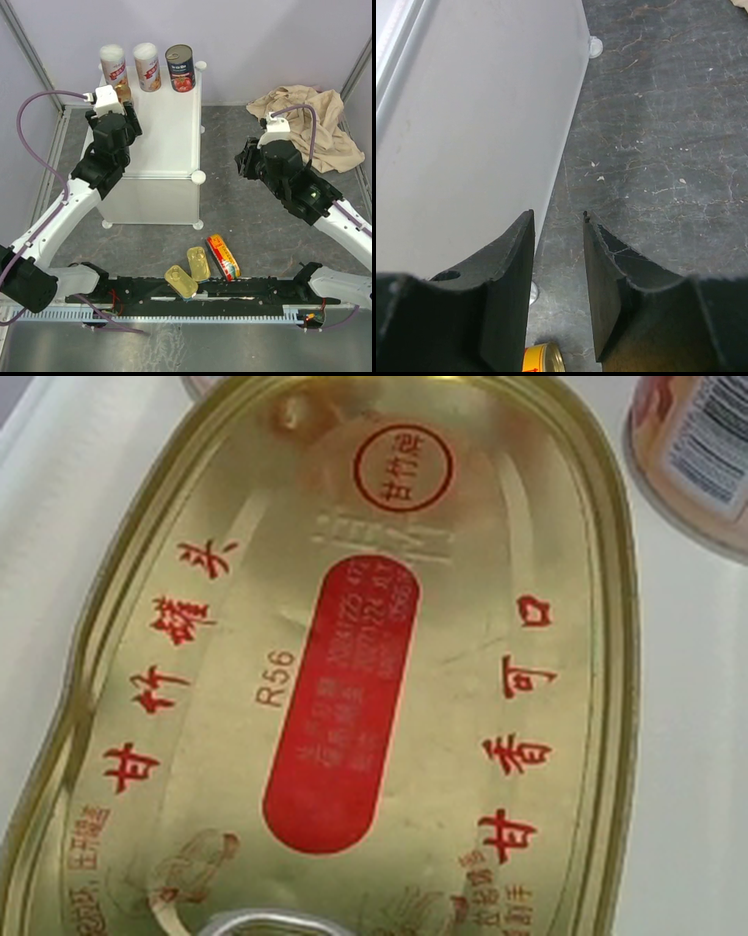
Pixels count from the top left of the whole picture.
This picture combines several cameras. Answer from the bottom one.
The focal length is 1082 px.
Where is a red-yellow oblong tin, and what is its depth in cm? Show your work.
Position in the image: (324, 747)
Endpoints: (59, 722), (611, 919)
Apparent size = √((611 − 59)² + (919 − 722)²) = 586 px
Real size ≈ 7.1 cm
Depth = focal length × real size ÷ apparent size = 1082 × 7.1 ÷ 586 = 13.1 cm
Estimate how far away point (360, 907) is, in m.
0.127
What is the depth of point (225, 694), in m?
0.140
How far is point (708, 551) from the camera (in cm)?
21.9
